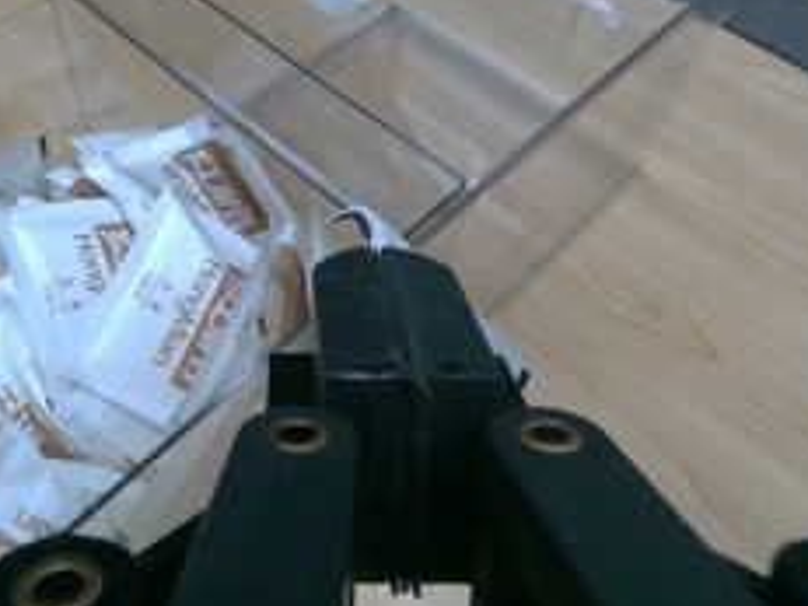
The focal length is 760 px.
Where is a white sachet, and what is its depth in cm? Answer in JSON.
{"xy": [159, 317], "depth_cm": 22.6}
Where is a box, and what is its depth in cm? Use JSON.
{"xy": [400, 8], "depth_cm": 40.4}
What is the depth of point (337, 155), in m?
0.22
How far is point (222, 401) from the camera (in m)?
0.20
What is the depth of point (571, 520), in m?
0.06
